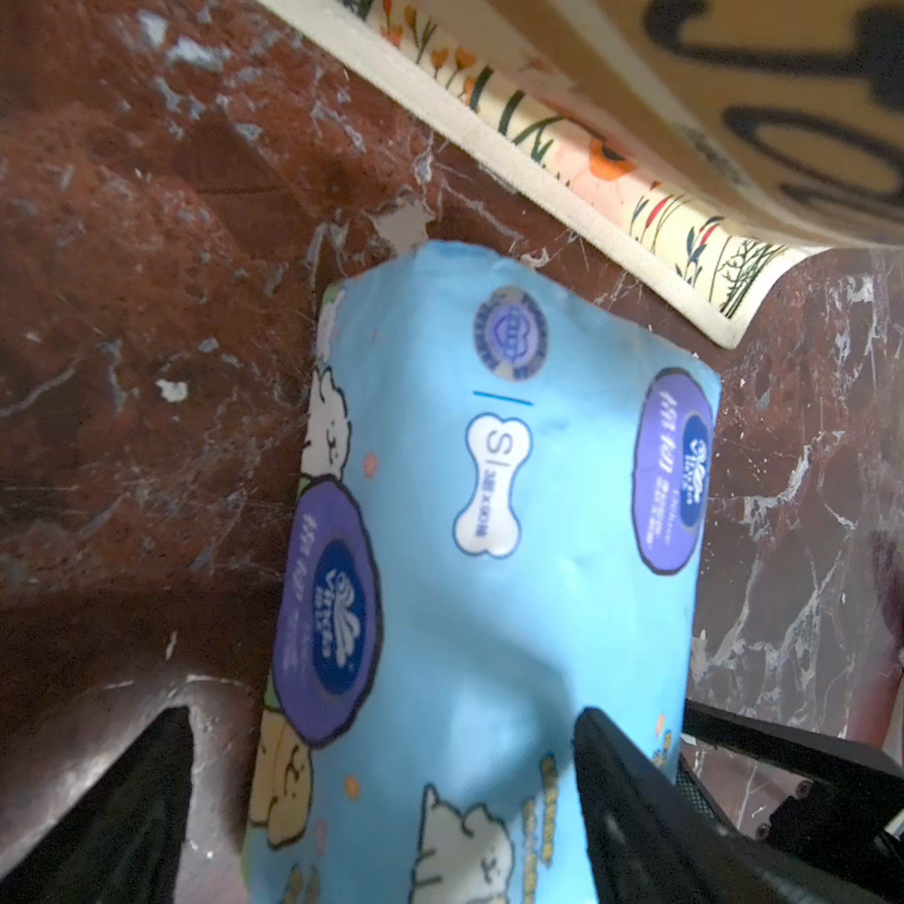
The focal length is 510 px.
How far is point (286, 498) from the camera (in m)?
0.129
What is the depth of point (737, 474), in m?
0.256
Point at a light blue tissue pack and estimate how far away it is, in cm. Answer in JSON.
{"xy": [508, 453], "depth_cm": 9.1}
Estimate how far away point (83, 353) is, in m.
0.105
